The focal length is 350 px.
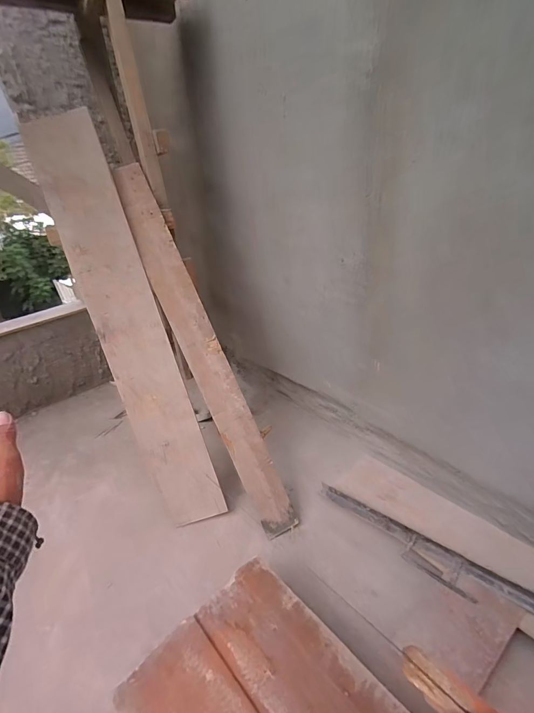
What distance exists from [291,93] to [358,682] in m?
1.383

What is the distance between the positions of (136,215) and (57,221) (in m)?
0.209

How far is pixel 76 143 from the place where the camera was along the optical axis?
0.937 m

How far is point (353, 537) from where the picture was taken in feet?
3.226

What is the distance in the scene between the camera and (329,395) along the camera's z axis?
52.15 inches

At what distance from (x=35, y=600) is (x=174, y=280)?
944 mm

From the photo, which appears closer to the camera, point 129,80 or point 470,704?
point 470,704

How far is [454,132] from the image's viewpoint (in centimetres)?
67.5

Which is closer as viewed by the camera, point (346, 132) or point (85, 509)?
point (346, 132)

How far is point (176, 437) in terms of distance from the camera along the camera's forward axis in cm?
105.8

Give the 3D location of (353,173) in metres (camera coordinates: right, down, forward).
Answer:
(0.224, -0.474, 0.899)

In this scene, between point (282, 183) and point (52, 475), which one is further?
point (52, 475)

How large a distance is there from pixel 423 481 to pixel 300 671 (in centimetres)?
65.5

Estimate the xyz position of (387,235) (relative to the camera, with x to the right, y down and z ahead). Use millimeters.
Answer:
(317, -320, 918)

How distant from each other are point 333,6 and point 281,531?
134.1 centimetres

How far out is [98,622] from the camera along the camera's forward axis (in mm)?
883

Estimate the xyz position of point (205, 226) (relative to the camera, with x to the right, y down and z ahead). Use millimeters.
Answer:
(-269, -569, 1525)

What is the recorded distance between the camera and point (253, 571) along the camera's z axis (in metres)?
0.841

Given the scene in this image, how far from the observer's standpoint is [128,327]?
1.005 metres

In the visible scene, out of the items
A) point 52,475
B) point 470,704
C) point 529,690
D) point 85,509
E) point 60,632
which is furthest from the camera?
point 52,475

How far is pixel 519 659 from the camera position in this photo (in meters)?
0.712

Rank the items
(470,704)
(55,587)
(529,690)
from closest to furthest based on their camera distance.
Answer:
(470,704), (529,690), (55,587)

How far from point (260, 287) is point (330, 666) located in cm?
117.8
